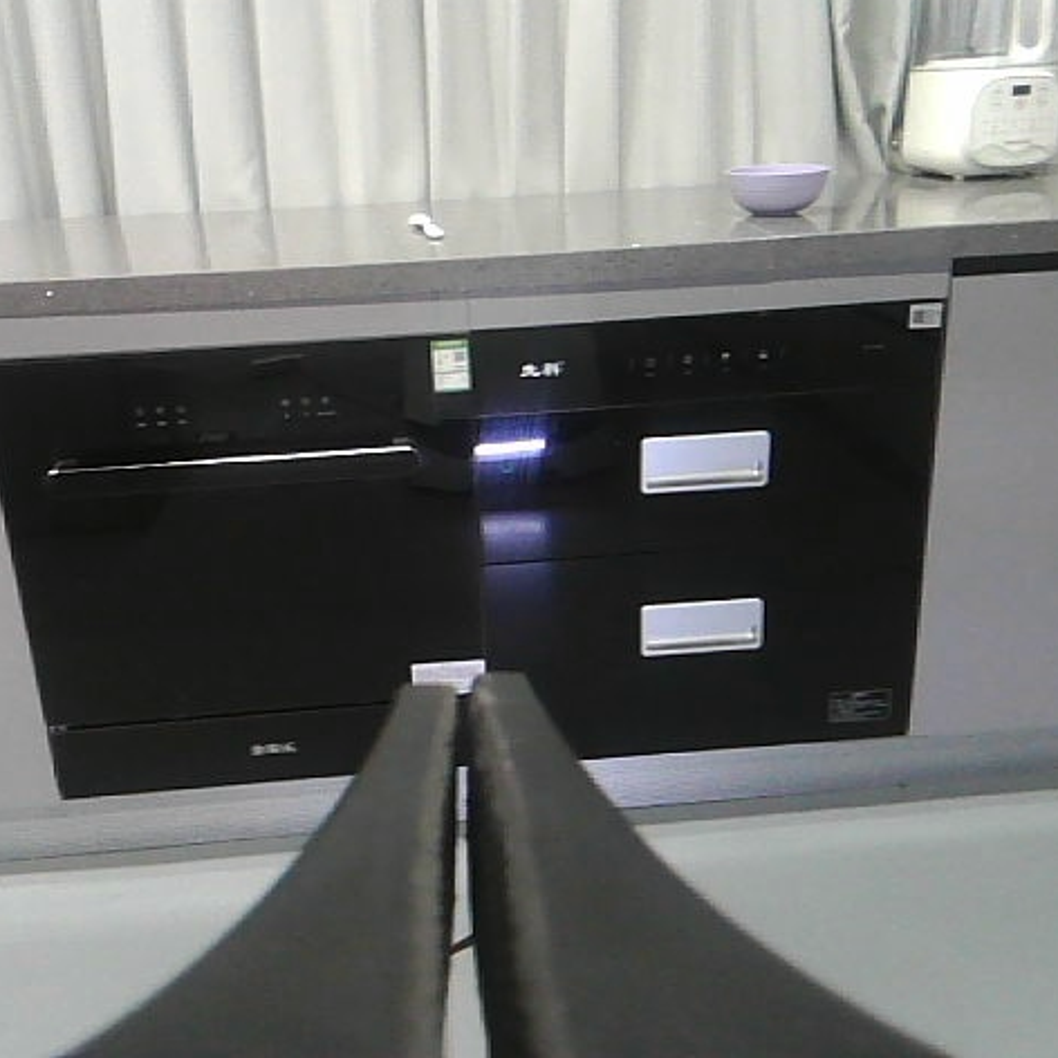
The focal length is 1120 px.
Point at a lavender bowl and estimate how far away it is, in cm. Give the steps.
Position in the image: (765, 189)
Edge pixels: (731, 189), (821, 189)
Size in pixels = 821 - 731 = 90 px
Physical size: about 11.1 cm
Depth = focal length * physical size / size in pixels = 1120 * 11.1 / 90 = 138.1 cm
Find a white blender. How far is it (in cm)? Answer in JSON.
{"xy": [985, 70], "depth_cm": 168.3}
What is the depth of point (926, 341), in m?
1.38
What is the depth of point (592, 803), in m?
0.09
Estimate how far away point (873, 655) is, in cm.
153.2
